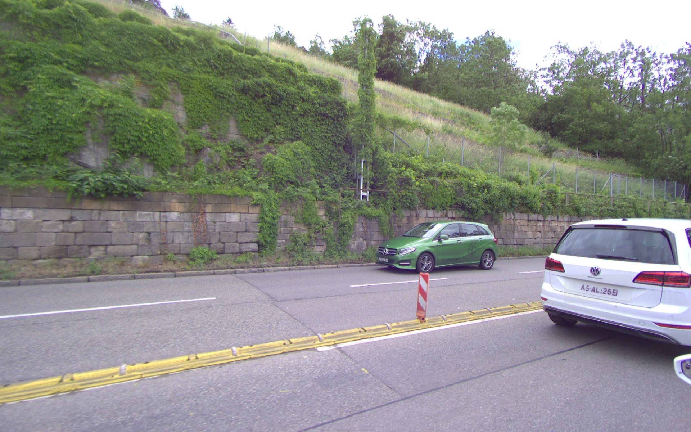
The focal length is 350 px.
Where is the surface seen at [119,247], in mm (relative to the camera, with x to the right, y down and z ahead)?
(-5916, 713, 9169)

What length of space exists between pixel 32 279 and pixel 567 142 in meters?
46.7

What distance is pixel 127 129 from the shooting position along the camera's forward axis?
9738 mm

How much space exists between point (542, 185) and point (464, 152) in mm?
4771

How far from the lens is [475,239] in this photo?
11.5 m

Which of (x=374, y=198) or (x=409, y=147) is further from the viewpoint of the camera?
(x=409, y=147)

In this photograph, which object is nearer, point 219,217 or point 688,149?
point 219,217

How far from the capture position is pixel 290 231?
39.5ft

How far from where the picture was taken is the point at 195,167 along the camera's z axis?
1089 cm

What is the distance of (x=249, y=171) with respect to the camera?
39.1 feet

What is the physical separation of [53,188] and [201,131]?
172 inches

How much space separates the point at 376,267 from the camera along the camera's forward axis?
1138 centimetres

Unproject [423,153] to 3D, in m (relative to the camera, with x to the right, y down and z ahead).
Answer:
(3.70, -3.10, 17.54)

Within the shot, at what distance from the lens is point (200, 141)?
11518 millimetres

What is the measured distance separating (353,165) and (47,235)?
30.7 ft

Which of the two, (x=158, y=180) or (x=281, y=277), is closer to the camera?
(x=281, y=277)

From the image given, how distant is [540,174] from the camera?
2088 centimetres

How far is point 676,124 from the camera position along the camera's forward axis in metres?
32.0

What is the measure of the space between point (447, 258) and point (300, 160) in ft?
20.0

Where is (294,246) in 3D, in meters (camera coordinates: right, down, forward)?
(-1.74, 0.87, 11.55)

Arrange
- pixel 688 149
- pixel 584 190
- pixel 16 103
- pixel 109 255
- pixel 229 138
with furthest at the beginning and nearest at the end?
pixel 688 149, pixel 584 190, pixel 229 138, pixel 16 103, pixel 109 255

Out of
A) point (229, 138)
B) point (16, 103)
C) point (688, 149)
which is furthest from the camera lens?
point (688, 149)

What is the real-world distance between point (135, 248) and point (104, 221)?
3.17 ft
